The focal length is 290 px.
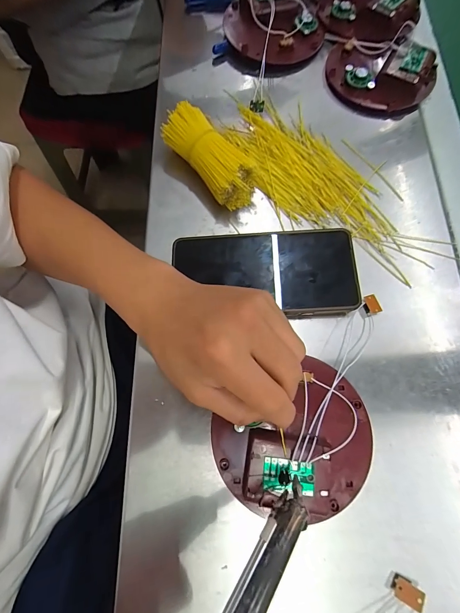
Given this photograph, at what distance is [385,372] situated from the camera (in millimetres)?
255

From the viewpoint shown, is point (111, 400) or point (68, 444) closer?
point (68, 444)

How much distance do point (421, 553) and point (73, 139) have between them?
3.222 feet

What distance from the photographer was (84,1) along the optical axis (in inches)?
17.80

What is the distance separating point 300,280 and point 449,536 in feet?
0.713

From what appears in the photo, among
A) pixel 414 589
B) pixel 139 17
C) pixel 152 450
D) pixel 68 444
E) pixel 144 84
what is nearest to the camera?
pixel 414 589

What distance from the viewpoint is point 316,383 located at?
0.228 meters

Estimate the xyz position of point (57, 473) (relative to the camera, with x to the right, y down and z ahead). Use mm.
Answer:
(-165, 159, 281)

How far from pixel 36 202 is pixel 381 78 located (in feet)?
1.213

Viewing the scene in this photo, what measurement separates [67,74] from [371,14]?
52.5 cm

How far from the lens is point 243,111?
0.321 metres

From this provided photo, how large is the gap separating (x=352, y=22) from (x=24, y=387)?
51.1cm

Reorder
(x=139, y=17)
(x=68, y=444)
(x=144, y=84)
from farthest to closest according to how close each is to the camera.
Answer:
(x=144, y=84) → (x=139, y=17) → (x=68, y=444)

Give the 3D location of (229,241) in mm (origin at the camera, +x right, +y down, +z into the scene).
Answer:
(0, -60, 271)

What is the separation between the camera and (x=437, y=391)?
24.6cm

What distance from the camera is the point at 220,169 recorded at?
0.881 feet

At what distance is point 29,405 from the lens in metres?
0.235

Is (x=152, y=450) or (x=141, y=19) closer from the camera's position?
(x=152, y=450)

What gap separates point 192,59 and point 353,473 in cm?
62.3

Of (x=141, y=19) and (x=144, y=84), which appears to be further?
(x=144, y=84)

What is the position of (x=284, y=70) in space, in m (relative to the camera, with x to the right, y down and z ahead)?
(0.063, -0.274, 0.343)

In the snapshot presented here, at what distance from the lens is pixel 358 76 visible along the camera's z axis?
317mm

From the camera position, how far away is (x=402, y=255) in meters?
0.276
